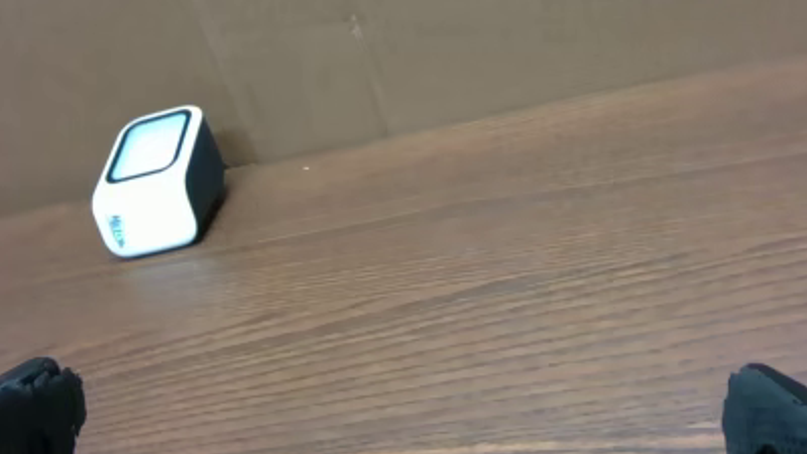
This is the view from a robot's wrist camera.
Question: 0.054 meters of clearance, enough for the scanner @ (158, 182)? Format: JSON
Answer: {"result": false}

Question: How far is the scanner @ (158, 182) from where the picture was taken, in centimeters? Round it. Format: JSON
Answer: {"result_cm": 55}

